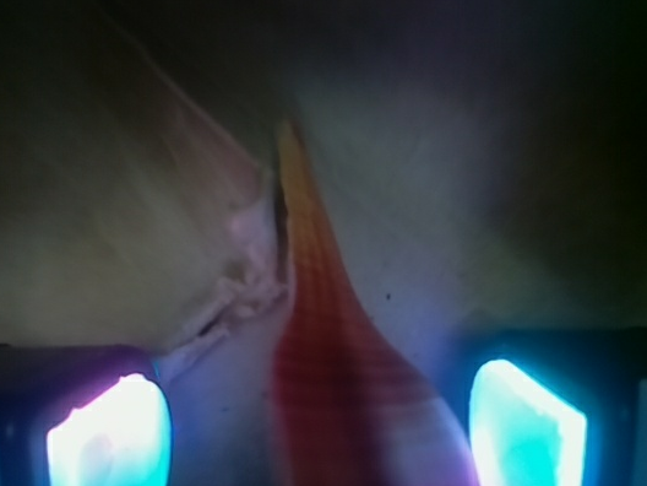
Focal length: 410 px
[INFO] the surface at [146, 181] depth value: 0.086 meters.
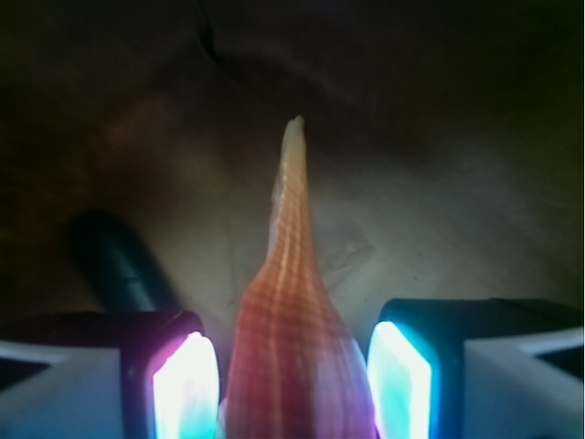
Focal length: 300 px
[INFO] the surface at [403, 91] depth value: 0.134 meters.
